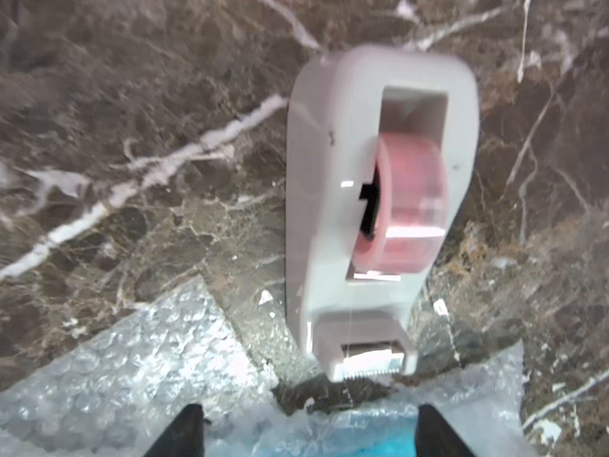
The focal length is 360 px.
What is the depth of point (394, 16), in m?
0.151
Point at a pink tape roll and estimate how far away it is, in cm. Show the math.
Location: (400, 248)
Endpoints: (392, 274), (422, 137)
Apparent span = sqrt((422 - 392)^2 + (274 - 137)^2) = 140 px
True span: about 4.3 cm
Distance from the camera = focal length * true span / apparent span = 360 * 4.3 / 140 = 11.1 cm
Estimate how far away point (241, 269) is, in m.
0.161
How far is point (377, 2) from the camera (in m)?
0.148
